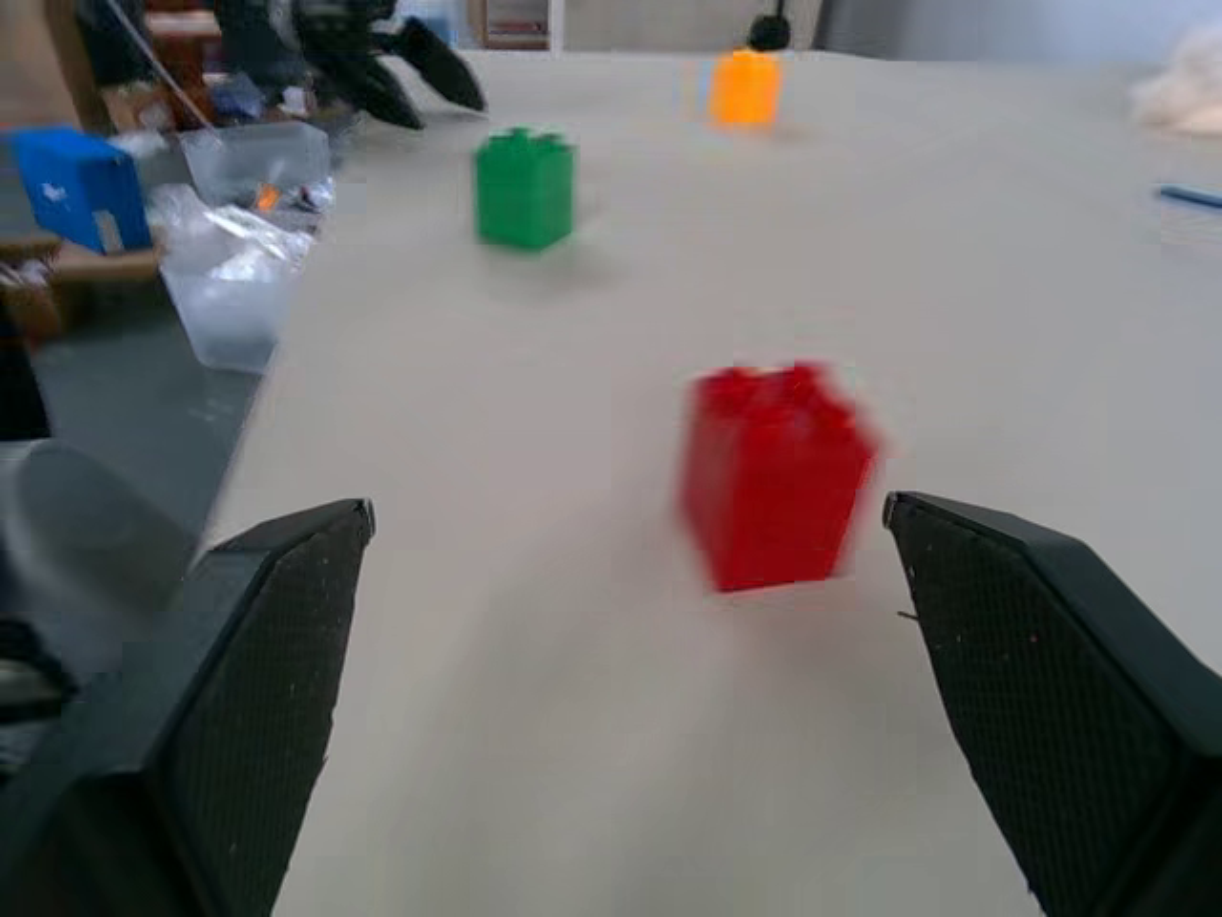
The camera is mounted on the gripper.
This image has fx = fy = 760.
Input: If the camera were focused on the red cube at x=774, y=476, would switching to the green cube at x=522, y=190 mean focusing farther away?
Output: yes
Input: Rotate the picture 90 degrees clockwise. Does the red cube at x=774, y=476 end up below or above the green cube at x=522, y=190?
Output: below
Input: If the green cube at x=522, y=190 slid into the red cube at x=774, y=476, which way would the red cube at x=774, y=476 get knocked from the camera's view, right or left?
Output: right
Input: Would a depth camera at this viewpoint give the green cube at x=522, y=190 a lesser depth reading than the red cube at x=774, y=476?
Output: no
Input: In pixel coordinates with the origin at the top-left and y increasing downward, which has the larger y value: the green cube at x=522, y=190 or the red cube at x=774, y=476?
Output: the red cube
